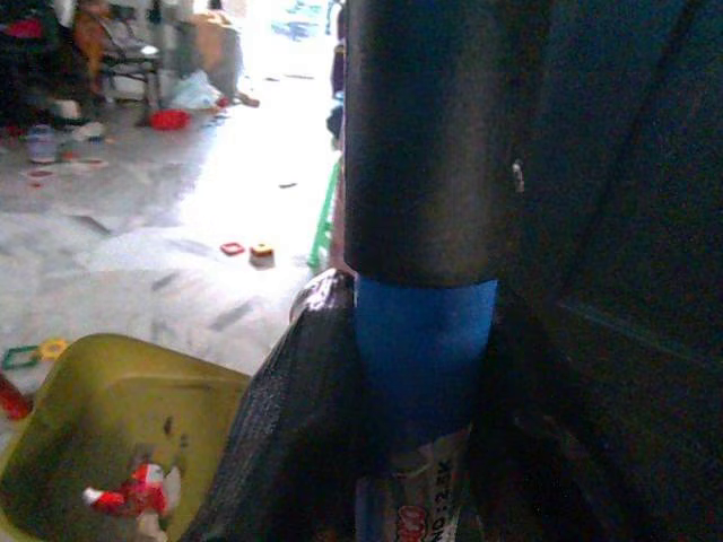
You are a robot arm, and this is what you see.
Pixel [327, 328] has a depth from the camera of 7 cm.
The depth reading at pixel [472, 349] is 7 cm.
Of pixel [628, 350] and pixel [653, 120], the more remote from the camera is pixel [628, 350].
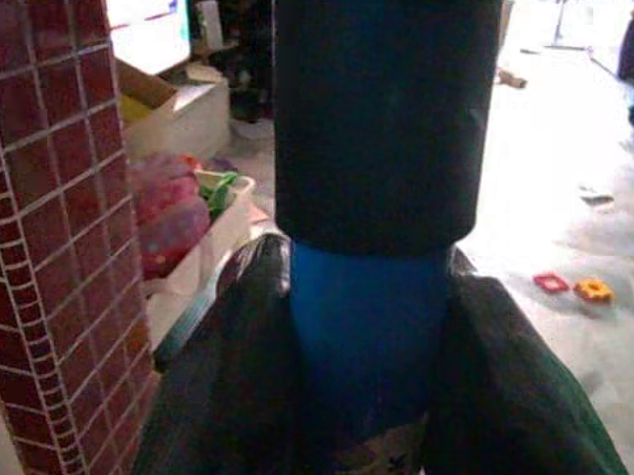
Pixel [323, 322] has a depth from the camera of 7 cm.
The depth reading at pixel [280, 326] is 7 cm.
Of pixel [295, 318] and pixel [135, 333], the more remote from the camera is pixel [135, 333].
